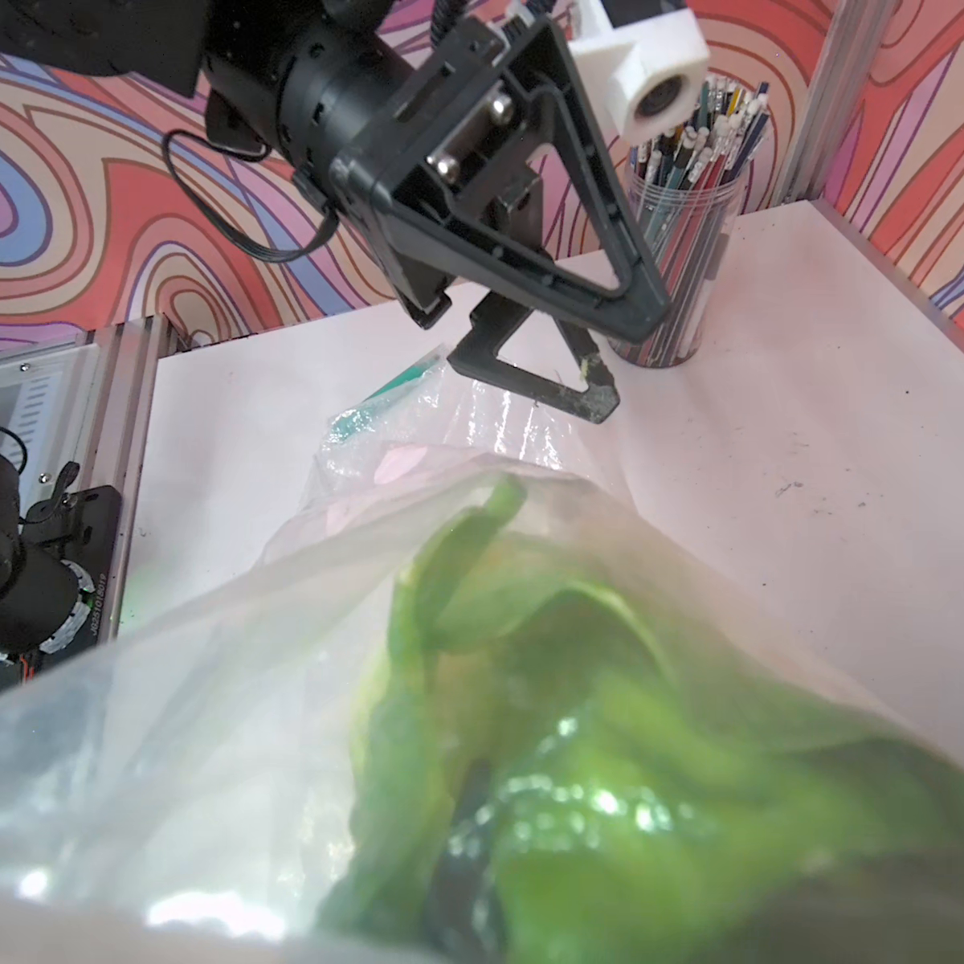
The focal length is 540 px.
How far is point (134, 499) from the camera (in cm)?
43.6
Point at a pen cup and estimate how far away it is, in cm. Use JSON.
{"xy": [684, 218], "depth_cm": 37.6}
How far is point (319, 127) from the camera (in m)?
0.187
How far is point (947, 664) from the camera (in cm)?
33.2
